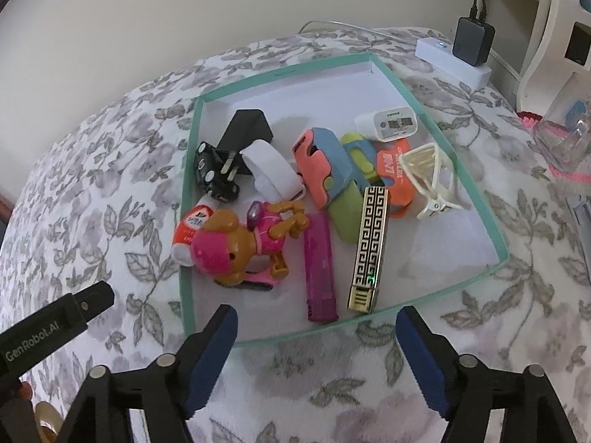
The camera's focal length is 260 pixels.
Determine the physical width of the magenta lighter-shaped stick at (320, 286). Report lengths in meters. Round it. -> Maybe 0.02 m.
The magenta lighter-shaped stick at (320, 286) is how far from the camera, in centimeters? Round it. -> The magenta lighter-shaped stick at (320, 286) sits about 17 cm away.
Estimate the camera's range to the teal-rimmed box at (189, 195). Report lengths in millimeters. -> The teal-rimmed box at (189, 195) sits about 215 mm away.
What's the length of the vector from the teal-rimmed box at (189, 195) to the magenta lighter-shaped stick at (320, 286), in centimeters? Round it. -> Best guess: 14 cm.
